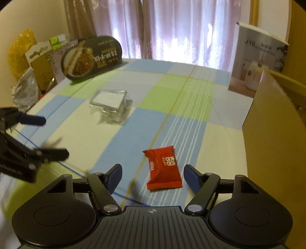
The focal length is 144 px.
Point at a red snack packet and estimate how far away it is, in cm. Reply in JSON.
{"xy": [164, 169], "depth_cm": 18.2}
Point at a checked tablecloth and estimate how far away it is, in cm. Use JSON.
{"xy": [91, 137], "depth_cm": 24.9}
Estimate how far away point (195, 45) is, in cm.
105.8
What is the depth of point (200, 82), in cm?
36.0
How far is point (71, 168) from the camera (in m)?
0.206
